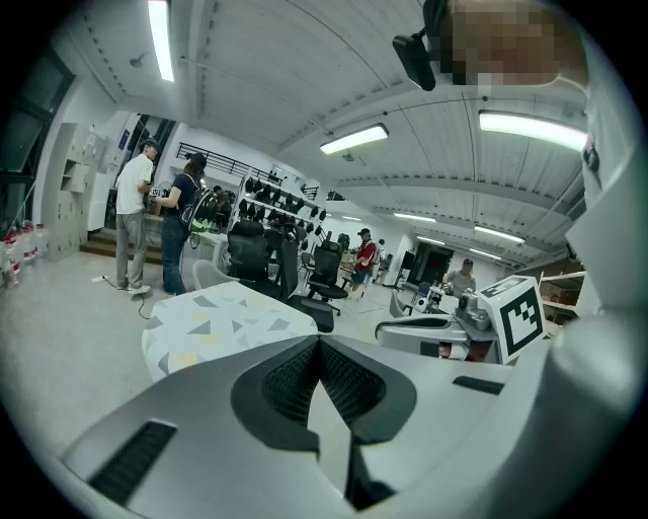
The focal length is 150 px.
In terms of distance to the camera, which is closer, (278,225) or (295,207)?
(278,225)

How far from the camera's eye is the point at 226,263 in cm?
266.9

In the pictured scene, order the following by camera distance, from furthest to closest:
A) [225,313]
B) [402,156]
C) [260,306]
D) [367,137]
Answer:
[402,156] → [367,137] → [260,306] → [225,313]

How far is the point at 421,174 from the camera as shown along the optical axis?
2.425 m

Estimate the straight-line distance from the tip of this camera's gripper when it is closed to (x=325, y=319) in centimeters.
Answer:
127.6

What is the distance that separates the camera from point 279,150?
116.50 inches

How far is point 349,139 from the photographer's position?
170.7 cm

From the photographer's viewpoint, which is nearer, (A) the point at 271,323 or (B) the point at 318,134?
(A) the point at 271,323

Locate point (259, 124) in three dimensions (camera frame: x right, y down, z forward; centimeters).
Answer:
(-117.0, -253.0, 220.0)

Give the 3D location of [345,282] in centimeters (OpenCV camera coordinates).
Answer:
(37.2, 37.2, 235.9)

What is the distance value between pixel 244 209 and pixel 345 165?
7.845 feet

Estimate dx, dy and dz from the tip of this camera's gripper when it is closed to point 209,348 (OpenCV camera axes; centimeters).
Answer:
(-36.1, 22.8, 26.3)

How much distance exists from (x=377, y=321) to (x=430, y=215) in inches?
146.57

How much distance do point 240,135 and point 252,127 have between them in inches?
14.27

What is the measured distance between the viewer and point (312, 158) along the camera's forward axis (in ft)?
10.555

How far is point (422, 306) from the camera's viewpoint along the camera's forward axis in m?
3.842

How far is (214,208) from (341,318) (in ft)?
7.664

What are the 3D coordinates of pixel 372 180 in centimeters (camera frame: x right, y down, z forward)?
(121.4, -188.7, 337.5)

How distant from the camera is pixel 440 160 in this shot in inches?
71.11

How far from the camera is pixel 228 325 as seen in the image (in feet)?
1.636

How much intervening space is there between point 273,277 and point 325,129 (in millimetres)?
2230

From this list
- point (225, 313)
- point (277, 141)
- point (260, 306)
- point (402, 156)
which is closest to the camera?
point (225, 313)

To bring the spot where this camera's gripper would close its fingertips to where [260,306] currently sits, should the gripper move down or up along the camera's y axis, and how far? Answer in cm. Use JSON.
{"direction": "down", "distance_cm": 18.6}

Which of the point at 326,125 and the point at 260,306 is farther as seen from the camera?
the point at 326,125

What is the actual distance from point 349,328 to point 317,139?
3307mm

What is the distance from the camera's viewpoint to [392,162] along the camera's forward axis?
7.984ft

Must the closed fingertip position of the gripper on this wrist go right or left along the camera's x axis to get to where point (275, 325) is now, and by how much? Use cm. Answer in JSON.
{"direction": "left", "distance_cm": 20.5}
